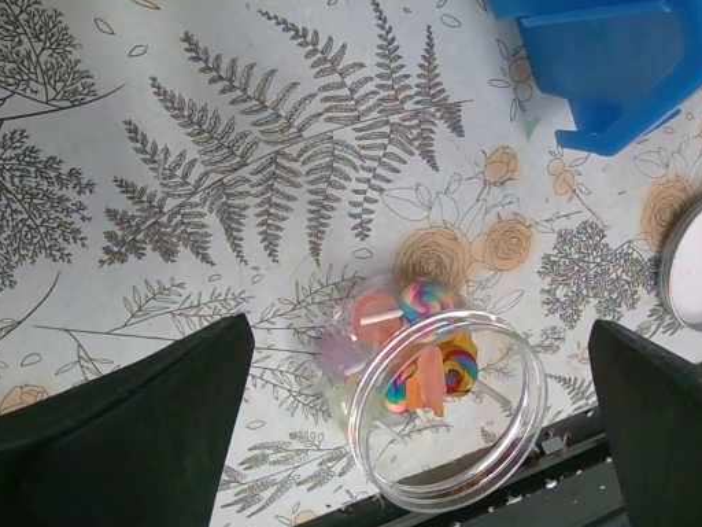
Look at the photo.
<question>Tell me the sideways offset of the blue bin at (609, 19) relative to the end effector.
[A] 6 centimeters to the right
[B] 6 centimeters to the left</question>
<answer>[A] 6 centimeters to the right</answer>
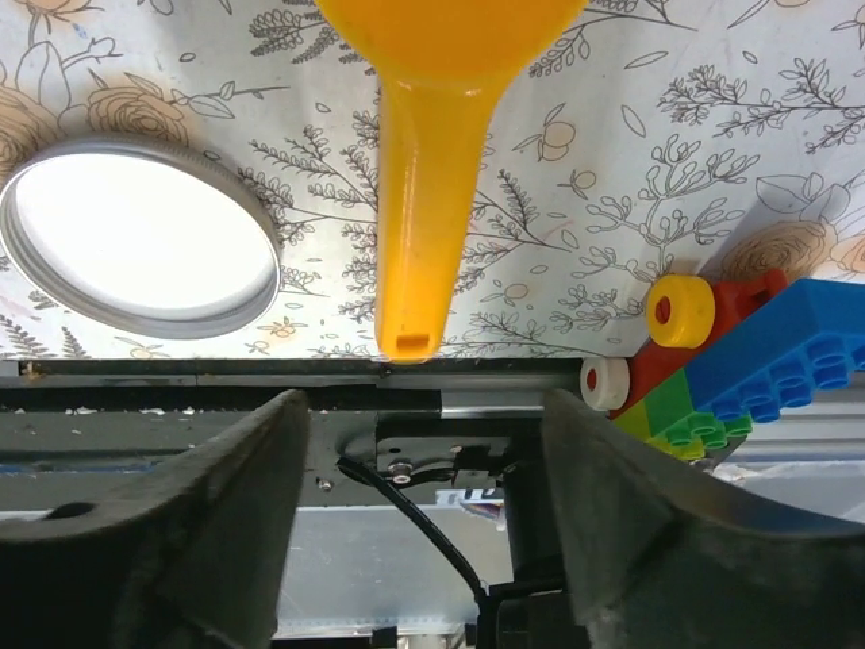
<question>Tell me the sideways offset of the toy bricks at (781, 345) relative to the end effector.
[A] 11 centimeters to the right
[B] 11 centimeters to the left</question>
<answer>[A] 11 centimeters to the right</answer>
